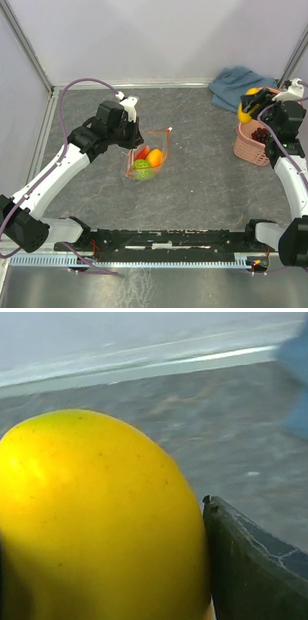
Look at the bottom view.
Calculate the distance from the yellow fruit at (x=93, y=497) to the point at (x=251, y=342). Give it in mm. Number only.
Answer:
508
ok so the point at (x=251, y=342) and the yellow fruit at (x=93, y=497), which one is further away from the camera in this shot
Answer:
point at (x=251, y=342)
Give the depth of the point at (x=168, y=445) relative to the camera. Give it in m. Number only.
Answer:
0.54
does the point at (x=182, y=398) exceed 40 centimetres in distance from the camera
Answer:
yes
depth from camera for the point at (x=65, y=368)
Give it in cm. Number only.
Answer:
69
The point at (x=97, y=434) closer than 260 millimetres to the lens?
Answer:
yes
